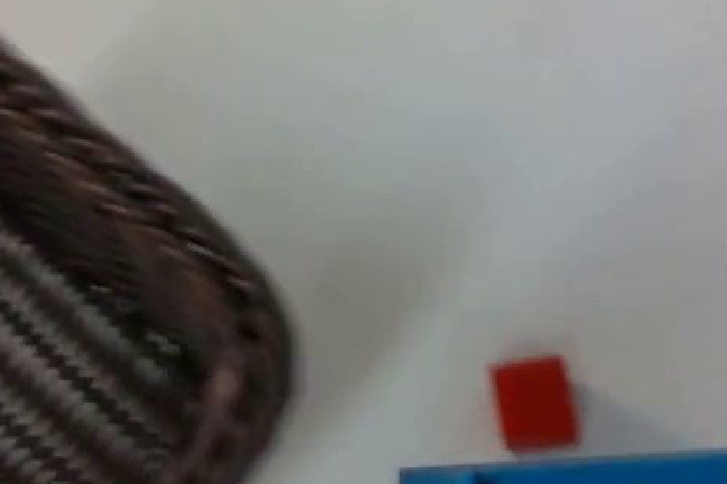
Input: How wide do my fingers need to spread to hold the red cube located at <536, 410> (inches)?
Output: 1.2 inches.
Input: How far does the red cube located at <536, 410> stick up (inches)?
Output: 0.9 inches.
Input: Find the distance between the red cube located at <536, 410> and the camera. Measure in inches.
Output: 14.9 inches.
